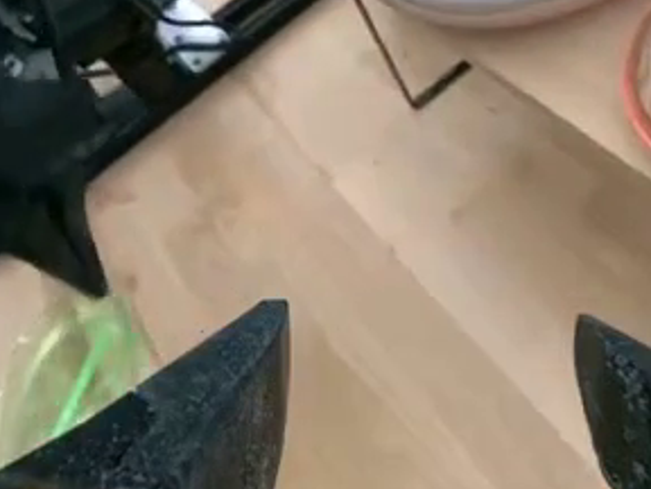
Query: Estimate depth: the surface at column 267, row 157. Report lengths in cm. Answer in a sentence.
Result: The range from the camera to the surface at column 267, row 157 is 63.8 centimetres.
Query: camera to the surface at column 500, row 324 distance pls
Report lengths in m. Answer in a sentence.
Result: The z-distance from the camera to the surface at column 500, row 324 is 0.467 metres.
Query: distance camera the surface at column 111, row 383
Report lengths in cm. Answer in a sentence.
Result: From the lens, the surface at column 111, row 383 is about 57.9 centimetres away.
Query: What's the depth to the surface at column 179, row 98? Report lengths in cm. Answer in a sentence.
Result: The estimated depth of the surface at column 179, row 98 from the camera is 72.2 centimetres.
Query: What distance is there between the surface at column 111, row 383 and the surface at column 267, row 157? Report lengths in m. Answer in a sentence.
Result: Measured point to point, the surface at column 111, row 383 and the surface at column 267, row 157 are 0.225 metres apart.
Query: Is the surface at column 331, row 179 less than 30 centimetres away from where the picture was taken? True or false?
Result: False
